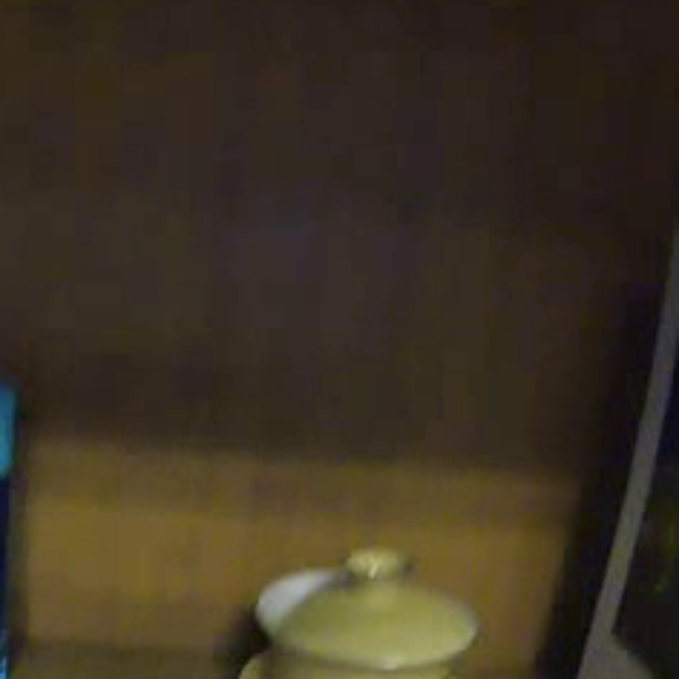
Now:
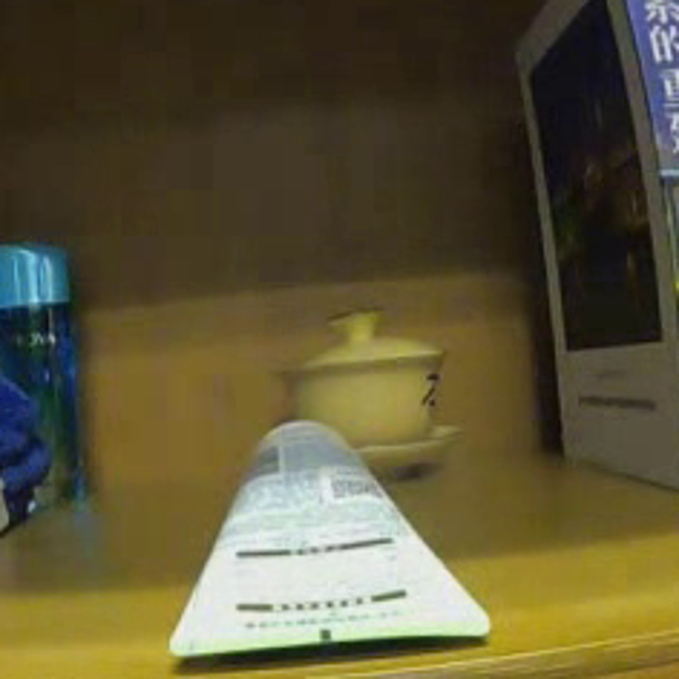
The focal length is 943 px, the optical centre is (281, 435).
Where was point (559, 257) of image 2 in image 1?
[644, 536]
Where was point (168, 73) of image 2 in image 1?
[195, 130]
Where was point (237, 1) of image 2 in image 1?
[315, 39]
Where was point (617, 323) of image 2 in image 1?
out of view
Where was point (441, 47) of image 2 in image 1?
[573, 164]
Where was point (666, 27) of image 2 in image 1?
out of view
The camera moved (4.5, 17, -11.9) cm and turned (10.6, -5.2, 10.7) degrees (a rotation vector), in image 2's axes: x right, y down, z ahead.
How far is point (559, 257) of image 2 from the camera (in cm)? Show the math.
In image 1: (644, 536)
Lens distortion: too large to triangulate
Estimated depth ≈ 43.4 cm
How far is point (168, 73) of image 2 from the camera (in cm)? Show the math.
In image 1: (195, 130)
Lens distortion: too large to triangulate
Estimated depth ≈ 49.9 cm
